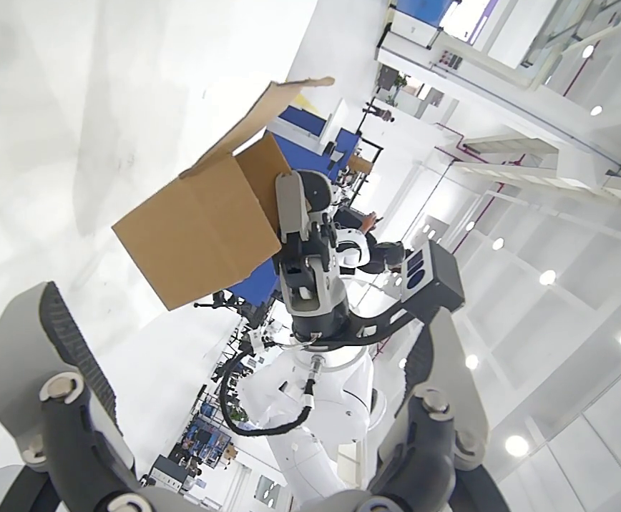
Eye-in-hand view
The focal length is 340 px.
Distance of the point at column 110, row 209 from the lens?

The estimated depth of the point at column 110, row 209 from the camera is 30 cm.

depth from camera for the point at column 204, row 480

The point at column 204, row 480 appears at a camera distance of 534 cm.

The point at column 426, row 58 is it farther from camera than the point at column 76, row 494? True or false?

true

Measure the point at column 594, row 207 to the point at column 76, row 494, straight line.

The 3D distance between the point at column 594, row 207 and the point at column 76, row 494 comes to 683 cm.

Give the depth of the point at column 35, row 302 relative to the camera.

The estimated depth of the point at column 35, row 302 from the camera is 8 cm.

What is the depth value of the point at column 594, row 207?

The distance from the camera to the point at column 594, row 207 comes out to 547 cm.

Can you estimate how far the point at column 204, row 480 is from the point at column 549, row 277?

The estimated distance from the point at column 204, row 480 to the point at column 549, row 277 is 639 cm.

